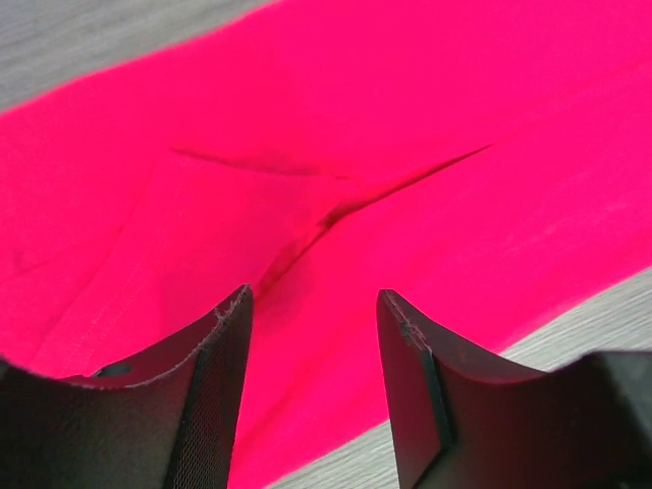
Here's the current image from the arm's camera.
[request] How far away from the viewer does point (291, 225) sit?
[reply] 7.7 inches
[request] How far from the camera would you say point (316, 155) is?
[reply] 7.7 inches
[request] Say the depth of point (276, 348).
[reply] 7.8 inches
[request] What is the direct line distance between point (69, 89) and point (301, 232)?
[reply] 5.0 inches
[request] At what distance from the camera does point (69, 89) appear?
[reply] 7.3 inches
